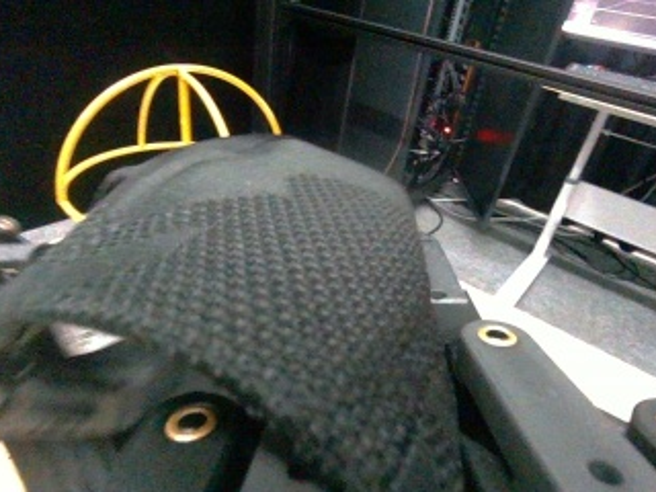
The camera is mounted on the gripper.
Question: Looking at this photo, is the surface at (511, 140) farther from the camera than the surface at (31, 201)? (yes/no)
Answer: Yes.

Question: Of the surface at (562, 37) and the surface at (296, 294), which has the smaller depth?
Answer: surface at (296, 294)

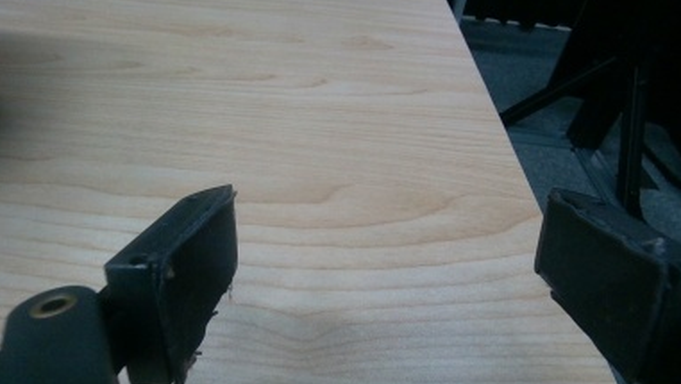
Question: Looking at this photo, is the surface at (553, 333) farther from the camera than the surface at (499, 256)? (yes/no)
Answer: No.

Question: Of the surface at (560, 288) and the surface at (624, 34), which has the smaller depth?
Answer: surface at (560, 288)

